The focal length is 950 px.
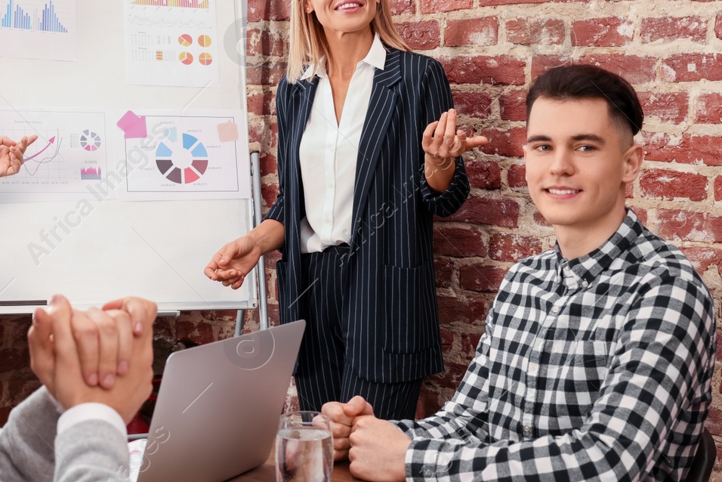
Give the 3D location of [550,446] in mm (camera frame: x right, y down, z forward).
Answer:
(275, 297, 1380)

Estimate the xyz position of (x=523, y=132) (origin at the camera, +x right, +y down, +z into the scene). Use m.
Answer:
(0.45, -0.30, 2.61)

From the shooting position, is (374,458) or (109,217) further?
(109,217)

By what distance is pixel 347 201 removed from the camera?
8.49 ft

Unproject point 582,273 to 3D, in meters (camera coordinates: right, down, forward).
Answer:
(0.40, 0.06, 1.71)

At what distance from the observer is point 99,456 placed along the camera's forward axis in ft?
2.99

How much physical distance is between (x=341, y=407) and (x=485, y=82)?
1.41m

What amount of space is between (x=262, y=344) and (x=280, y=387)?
13 cm

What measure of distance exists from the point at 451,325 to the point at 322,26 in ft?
3.14

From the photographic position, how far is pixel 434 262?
283 cm

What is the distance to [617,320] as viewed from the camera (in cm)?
158

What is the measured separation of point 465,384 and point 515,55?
1.14 meters

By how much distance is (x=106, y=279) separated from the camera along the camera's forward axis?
2628mm

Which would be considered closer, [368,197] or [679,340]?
[679,340]

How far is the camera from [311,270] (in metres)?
2.66

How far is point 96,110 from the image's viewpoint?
2.63 metres

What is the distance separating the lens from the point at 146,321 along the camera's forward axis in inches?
40.6

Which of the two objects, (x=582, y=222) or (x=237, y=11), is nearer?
(x=582, y=222)

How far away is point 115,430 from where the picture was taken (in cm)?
95

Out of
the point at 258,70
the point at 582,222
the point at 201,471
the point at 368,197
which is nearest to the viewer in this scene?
the point at 201,471

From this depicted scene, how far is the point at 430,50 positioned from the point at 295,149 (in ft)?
1.70

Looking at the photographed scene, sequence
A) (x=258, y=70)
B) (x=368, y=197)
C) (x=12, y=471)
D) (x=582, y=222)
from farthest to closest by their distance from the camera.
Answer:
(x=258, y=70) > (x=368, y=197) > (x=582, y=222) > (x=12, y=471)

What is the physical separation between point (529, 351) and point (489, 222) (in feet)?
3.33
